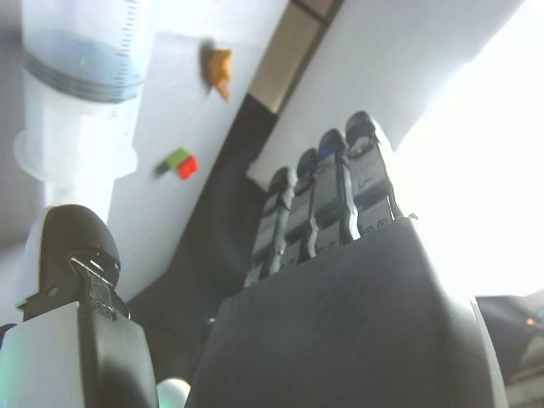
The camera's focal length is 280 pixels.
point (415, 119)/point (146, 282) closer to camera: point (415, 119)
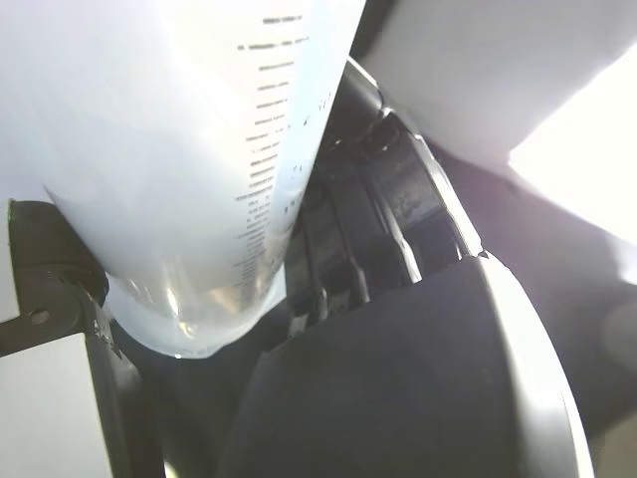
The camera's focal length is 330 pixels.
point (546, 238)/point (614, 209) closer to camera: point (614, 209)
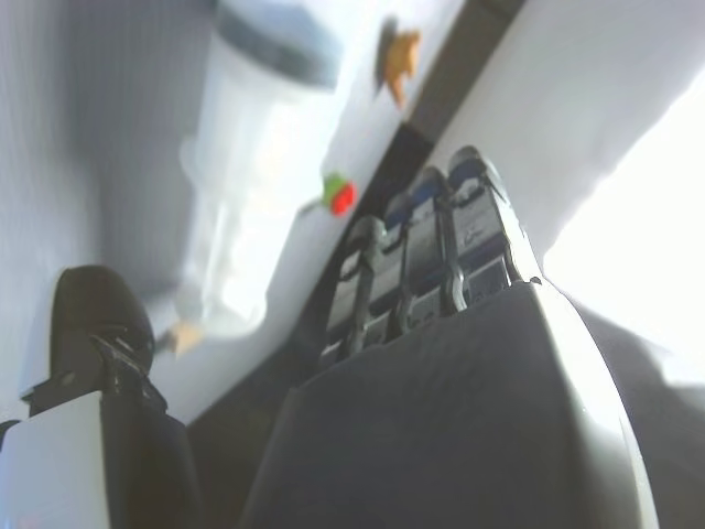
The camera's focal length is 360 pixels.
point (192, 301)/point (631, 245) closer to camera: point (192, 301)
